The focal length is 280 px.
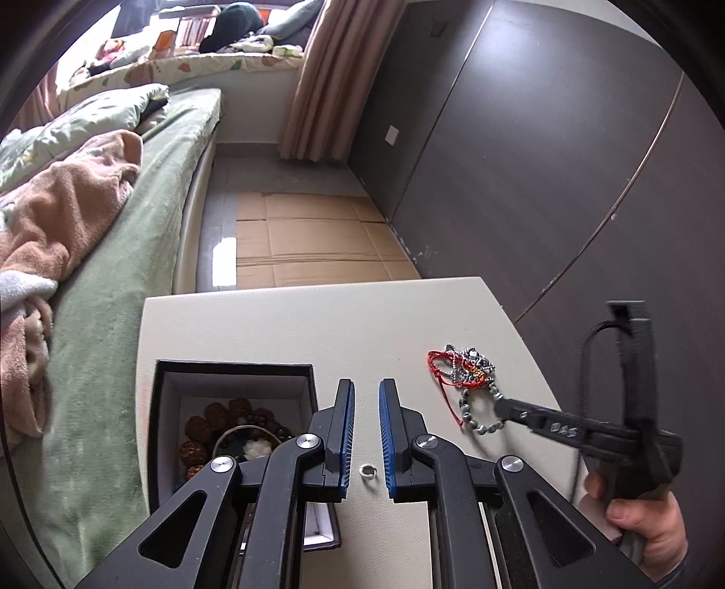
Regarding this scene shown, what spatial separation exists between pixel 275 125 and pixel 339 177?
512 millimetres

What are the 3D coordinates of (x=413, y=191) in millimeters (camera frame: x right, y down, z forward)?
(201, -518, 1078)

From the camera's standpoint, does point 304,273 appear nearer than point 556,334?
No

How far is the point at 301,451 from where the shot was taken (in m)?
0.072

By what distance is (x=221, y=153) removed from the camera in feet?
4.144

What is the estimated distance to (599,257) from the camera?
0.466m

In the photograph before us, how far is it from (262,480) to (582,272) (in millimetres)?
725

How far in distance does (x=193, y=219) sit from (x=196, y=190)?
0.108 m

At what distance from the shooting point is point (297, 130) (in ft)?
4.026

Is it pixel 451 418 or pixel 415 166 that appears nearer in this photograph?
pixel 451 418

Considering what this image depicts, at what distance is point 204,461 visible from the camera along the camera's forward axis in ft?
0.448

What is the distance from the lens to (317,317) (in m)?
0.272

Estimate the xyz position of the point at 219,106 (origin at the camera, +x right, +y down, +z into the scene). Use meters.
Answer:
(-0.669, -0.963, 0.882)

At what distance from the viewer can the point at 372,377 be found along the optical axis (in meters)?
0.251

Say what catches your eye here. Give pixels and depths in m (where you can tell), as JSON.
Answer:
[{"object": "box", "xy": [235, 369], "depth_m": 0.160}, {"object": "ring", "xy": [367, 471]}]

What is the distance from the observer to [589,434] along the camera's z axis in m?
0.118

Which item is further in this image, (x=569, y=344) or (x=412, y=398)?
(x=569, y=344)

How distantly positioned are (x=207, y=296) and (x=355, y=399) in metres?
0.173
